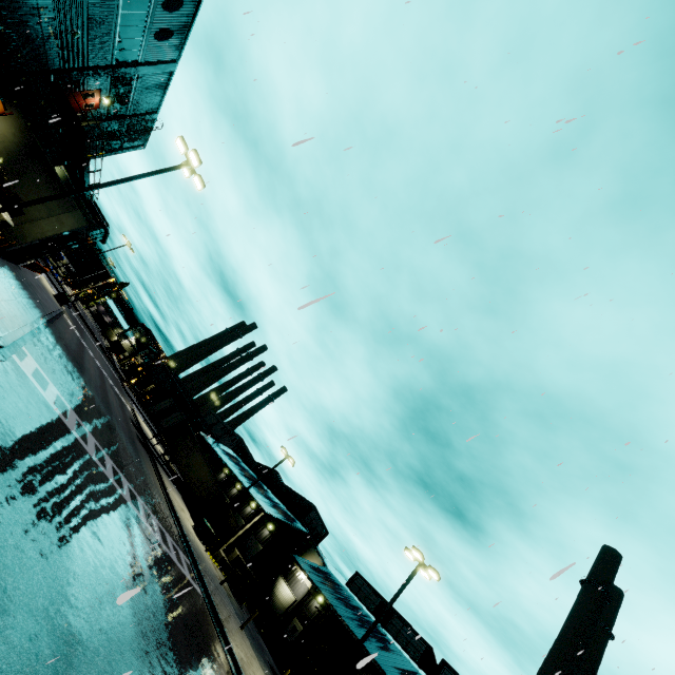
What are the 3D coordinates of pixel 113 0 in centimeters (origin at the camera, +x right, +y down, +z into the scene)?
(-1083, -1629, 1631)

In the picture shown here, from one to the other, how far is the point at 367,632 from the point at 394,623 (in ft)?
69.1

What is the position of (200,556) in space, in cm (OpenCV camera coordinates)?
(-925, 1482, 2286)

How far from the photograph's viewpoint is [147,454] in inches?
1278

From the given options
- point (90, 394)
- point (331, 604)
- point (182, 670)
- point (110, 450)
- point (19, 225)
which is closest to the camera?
point (182, 670)

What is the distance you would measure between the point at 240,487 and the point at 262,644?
854 inches

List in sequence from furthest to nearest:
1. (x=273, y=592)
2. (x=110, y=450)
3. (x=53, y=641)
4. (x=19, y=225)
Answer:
(x=273, y=592)
(x=19, y=225)
(x=110, y=450)
(x=53, y=641)

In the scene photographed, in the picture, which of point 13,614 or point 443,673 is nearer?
point 13,614

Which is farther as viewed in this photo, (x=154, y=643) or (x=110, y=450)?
(x=110, y=450)

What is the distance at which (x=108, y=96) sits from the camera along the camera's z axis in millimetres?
24344

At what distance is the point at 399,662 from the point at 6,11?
150 feet

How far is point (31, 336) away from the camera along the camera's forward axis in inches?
649

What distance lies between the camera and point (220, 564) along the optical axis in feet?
95.6

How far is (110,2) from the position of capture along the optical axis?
53.7 ft

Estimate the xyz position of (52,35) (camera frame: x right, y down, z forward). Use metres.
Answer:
(-14.37, -15.22, 17.00)

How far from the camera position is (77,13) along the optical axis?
53.3 ft

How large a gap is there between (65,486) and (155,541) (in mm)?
7564

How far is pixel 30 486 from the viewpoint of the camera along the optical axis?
25.3 feet

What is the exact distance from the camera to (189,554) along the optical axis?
20656 mm

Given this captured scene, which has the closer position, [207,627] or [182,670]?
[182,670]

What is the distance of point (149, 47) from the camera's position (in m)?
20.8

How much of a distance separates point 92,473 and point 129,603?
5.71 metres

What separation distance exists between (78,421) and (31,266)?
23.2 meters
